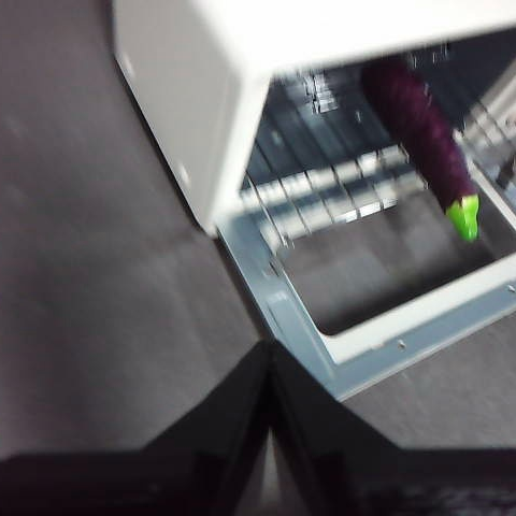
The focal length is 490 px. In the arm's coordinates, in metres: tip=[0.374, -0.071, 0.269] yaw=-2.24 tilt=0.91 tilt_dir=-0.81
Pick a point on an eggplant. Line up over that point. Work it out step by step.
Eggplant: at (421, 123)
Spot straight below the gripper: (204, 486)
Error right in the picture ≈ 0.141 m
Error up in the picture ≈ 0.241 m
Picture right, in the arm's axes = (cos(yaw), sin(yaw)) = (cos(-2.24), sin(-2.24)) = (-0.620, -0.784)
Picture up, in the arm's axes = (-sin(yaw), cos(yaw)) = (0.784, -0.620)
Move = error right × picture right + error up × picture up = 0.141 × (-0.620, -0.784) + 0.241 × (0.784, -0.620) = (0.102, -0.260) m
Goal = tip + move = (0.374, -0.071) + (0.102, -0.260) = (0.476, -0.331) m
Length of the move = √(0.102² + (-0.260)²) = 0.279 m
Lined up before moving (within 0.02 m)? 0.279 ≥ 0.02, so no
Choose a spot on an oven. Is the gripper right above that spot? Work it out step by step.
Oven: at (186, 87)
Spot straight below the gripper: (204, 486)
Error right in the picture ≈ -0.035 m
Error up in the picture ≈ 0.216 m
Picture right, in the arm's axes = (cos(yaw), sin(yaw)) = (cos(-2.24), sin(-2.24)) = (-0.620, -0.784)
Picture up, in the arm's axes = (-sin(yaw), cos(yaw)) = (0.784, -0.620)
Move = error right × picture right + error up × picture up = -0.035 × (-0.620, -0.784) + 0.216 × (0.784, -0.620) = (0.191, -0.106) m
Goal = tip + move = (0.374, -0.071) + (0.191, -0.106) = (0.565, -0.177) m
Length of the move = √(0.191² + (-0.106)²) = 0.218 m
Lined up (within 0.02 m)? 0.218 ≥ 0.02, so no
